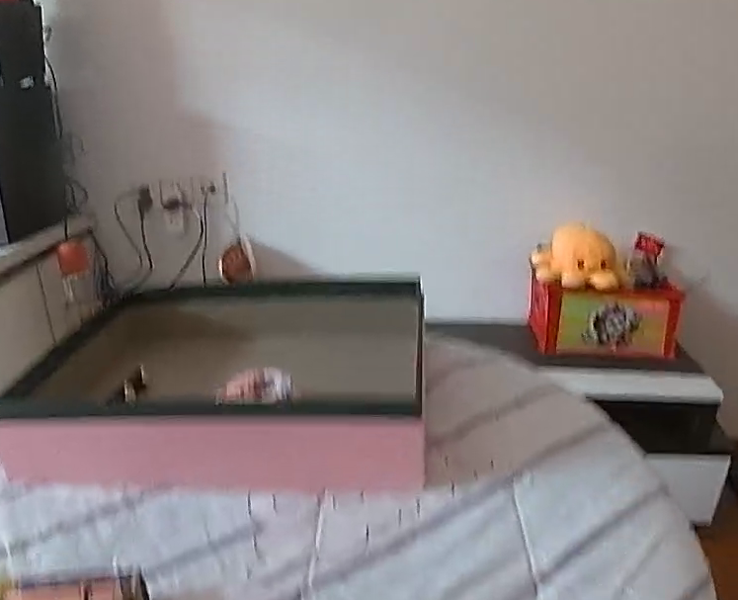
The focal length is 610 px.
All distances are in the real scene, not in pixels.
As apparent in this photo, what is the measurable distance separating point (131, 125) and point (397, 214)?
2.275 feet

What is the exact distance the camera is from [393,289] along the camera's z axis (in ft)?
1.749

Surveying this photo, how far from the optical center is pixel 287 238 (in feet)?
4.818

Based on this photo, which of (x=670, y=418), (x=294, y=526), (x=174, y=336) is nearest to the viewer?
(x=294, y=526)

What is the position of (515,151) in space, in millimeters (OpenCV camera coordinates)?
(331, -356, 1368)

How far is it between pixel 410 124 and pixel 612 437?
1118 mm

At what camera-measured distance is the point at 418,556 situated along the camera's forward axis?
273 mm

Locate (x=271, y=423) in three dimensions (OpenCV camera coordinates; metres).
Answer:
(-0.052, 0.065, 0.319)

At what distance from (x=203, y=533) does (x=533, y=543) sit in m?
0.172

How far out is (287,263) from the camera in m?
1.487

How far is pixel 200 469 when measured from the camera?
0.330m

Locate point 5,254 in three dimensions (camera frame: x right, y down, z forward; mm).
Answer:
(-735, -136, 1098)

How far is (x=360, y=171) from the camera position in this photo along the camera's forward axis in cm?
141.0

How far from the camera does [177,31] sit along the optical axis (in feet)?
4.380

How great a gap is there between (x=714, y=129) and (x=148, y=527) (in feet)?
4.924

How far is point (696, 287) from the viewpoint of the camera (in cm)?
141.4

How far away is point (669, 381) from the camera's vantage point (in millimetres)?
1164

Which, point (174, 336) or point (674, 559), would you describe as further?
point (174, 336)

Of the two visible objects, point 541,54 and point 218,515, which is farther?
point 541,54

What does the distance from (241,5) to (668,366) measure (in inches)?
49.73

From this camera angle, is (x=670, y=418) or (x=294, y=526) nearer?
(x=294, y=526)

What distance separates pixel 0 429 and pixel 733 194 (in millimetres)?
1566

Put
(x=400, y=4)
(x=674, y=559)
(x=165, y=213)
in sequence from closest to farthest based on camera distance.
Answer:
(x=674, y=559)
(x=400, y=4)
(x=165, y=213)
